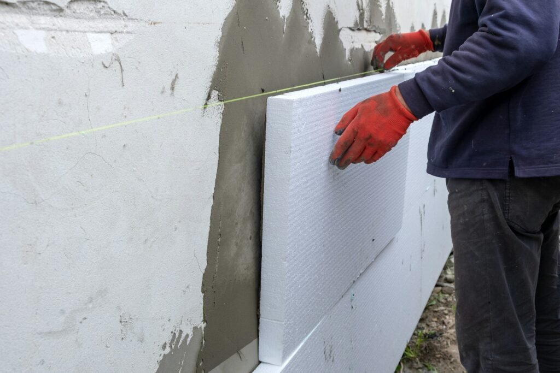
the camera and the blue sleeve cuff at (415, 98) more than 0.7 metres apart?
yes
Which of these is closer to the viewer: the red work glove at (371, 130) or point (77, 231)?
point (77, 231)
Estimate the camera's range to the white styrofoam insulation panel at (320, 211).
1.57 metres
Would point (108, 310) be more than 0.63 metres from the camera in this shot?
yes
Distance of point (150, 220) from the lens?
1.23 metres
